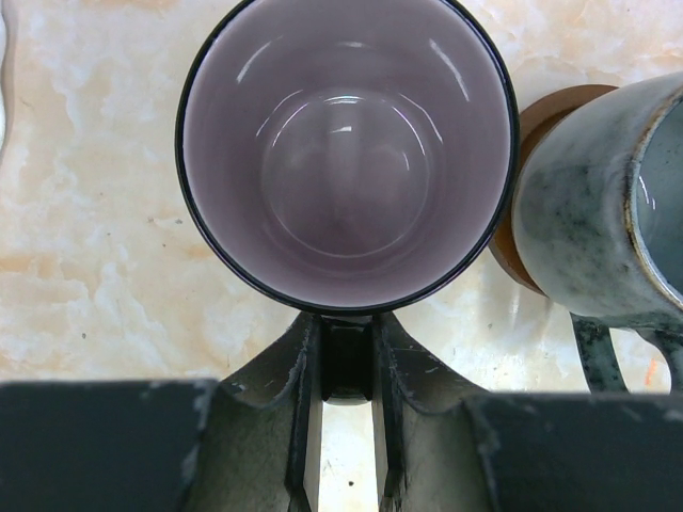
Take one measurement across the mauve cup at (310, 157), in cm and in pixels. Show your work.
Physical size ≈ 8.8 cm
Opposite edges: (177, 157), (515, 157)
Apparent size = 515 - 177 = 338 px
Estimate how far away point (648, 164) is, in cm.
19.4
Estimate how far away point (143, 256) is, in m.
0.212
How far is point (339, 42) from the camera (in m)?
0.126
